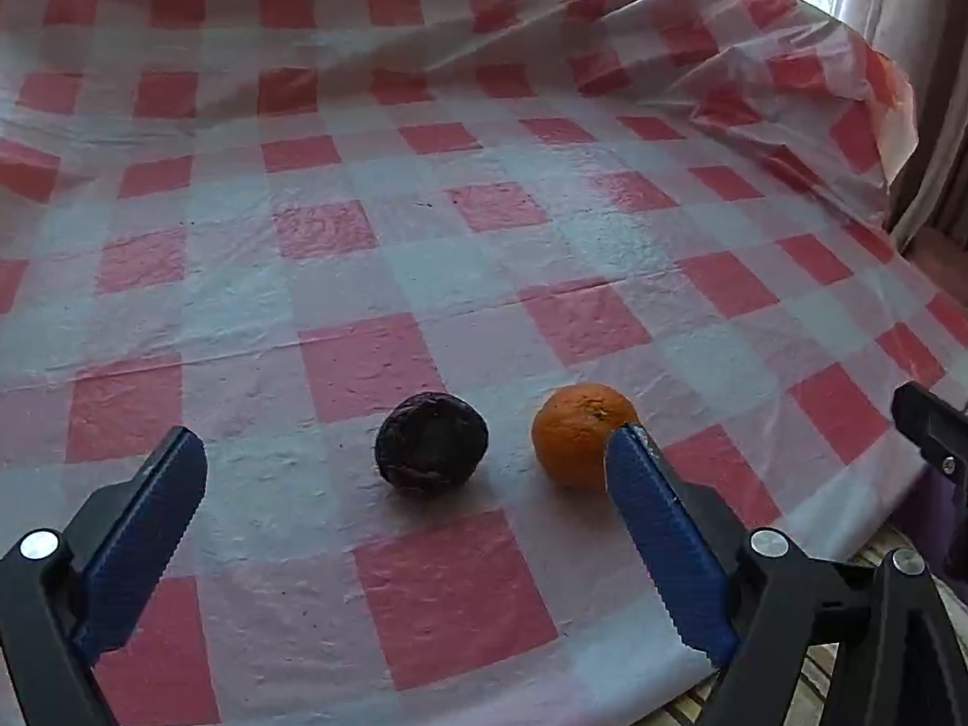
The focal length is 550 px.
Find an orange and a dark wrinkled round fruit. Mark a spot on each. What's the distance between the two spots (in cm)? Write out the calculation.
Orange: pixel (574, 424), depth ≈ 18.3 cm
Dark wrinkled round fruit: pixel (432, 440), depth ≈ 18.7 cm
Difference in the image plane ≈ 5.1 cm
Depth difference = 18.7 - 18.3 = 0.4 cm
Distance = √(difference in the image plane² + depth difference²) = √(5.1² + 0.4²) = 5.1 cm
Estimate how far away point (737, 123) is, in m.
0.47
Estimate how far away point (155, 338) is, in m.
0.25
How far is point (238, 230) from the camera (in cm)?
32.3
